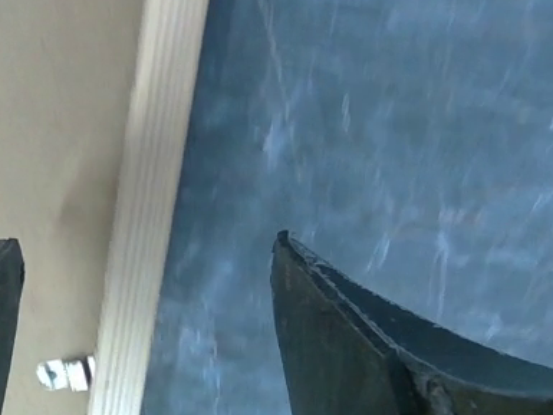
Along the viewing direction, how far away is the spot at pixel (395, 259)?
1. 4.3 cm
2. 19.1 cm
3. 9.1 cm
2
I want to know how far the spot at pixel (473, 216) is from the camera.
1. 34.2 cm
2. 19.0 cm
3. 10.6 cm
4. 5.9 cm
2
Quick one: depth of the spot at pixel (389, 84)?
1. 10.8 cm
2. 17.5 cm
2
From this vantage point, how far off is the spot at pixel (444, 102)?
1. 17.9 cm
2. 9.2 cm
1
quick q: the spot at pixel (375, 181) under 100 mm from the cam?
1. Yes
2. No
2
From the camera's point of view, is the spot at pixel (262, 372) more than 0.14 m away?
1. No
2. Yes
2
